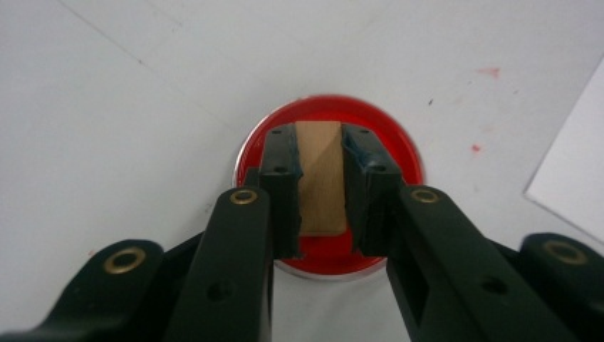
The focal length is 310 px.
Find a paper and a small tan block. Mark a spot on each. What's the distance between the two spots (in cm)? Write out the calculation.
Paper: at (574, 177), depth ≈ 13.7 cm
Small tan block: at (319, 174), depth ≈ 10.3 cm
Gap across the image ≈ 11.7 cm
Depth gap = 13.7 - 10.3 = 3.4 cm
Distance = √(gap across the image² + depth gap²) = √(11.7² + 3.4²) = 12.2 cm
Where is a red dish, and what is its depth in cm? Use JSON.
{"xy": [388, 134], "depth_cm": 13.1}
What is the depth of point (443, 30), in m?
0.16
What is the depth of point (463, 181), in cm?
13.8
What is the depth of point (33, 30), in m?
0.17
